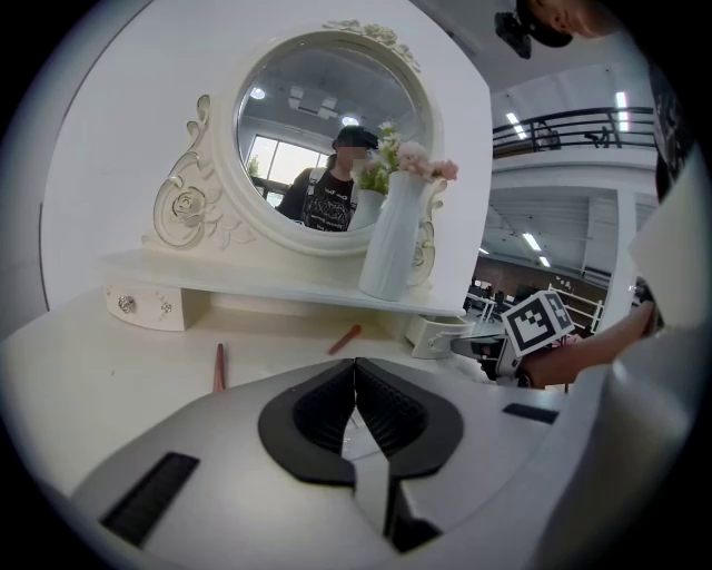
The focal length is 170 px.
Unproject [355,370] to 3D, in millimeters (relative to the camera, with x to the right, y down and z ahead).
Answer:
(1, 56, 98)

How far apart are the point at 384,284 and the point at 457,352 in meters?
0.183

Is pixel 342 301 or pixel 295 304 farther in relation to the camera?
pixel 295 304

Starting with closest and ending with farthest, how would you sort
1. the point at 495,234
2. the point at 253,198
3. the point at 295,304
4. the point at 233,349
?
the point at 233,349 → the point at 253,198 → the point at 295,304 → the point at 495,234

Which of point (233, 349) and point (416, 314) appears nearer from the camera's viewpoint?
point (233, 349)

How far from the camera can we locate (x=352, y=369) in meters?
0.097

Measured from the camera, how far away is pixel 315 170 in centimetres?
30.3

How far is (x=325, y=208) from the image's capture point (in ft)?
1.071

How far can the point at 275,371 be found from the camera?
0.598 feet

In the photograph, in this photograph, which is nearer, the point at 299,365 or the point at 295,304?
the point at 299,365

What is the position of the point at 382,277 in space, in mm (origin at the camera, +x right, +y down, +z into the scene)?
(48, -7, 290)

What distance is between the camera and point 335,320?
36.6 centimetres

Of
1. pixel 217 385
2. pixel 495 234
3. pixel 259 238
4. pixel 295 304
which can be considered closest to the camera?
pixel 217 385

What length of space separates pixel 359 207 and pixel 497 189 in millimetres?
2717

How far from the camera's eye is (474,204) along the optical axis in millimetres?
500

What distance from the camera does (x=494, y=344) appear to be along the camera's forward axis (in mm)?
198

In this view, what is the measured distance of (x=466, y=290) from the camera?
598 millimetres

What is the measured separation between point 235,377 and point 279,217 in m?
0.262

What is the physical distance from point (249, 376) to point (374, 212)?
1.329ft

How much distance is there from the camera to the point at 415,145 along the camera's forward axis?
24.0 cm

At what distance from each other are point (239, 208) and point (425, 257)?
17.09 inches

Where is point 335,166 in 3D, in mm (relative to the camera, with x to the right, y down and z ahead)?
(-41, -249, 319)

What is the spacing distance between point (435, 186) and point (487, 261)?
4960 millimetres
